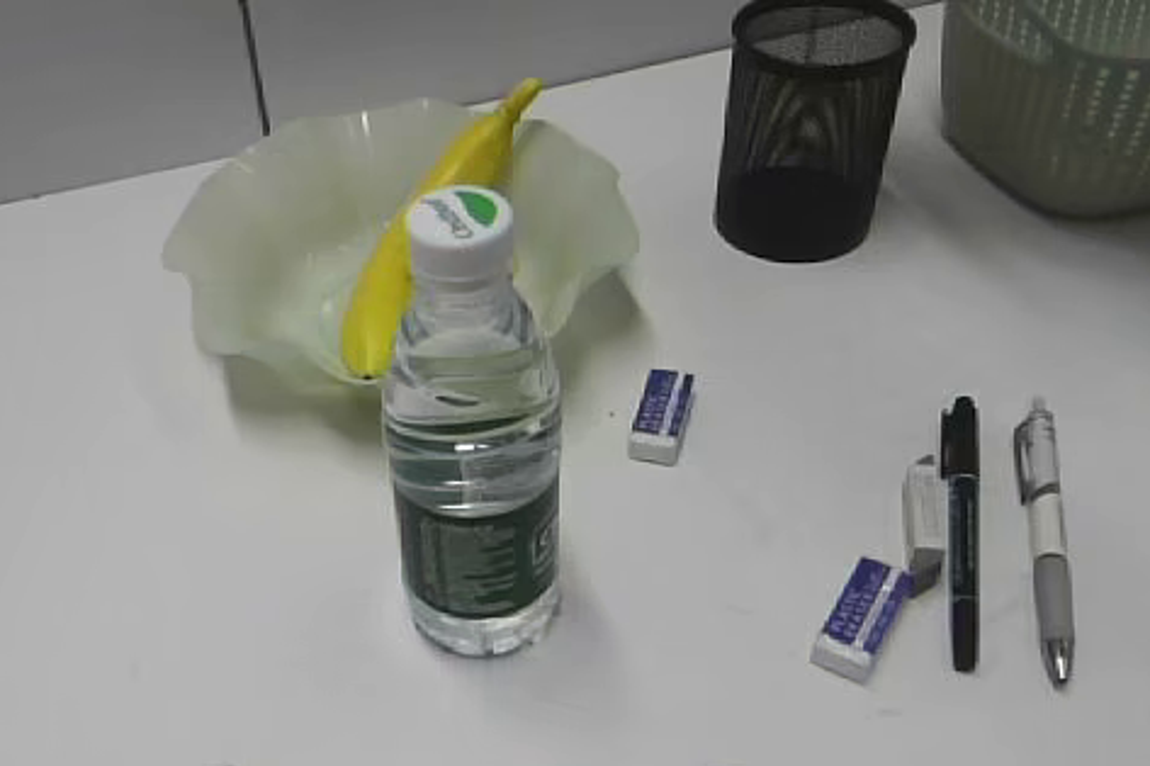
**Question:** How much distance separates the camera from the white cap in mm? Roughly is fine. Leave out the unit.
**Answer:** 332

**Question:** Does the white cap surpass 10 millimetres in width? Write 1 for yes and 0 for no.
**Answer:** 1

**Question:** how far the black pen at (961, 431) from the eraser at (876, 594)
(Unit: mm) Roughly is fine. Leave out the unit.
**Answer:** 99

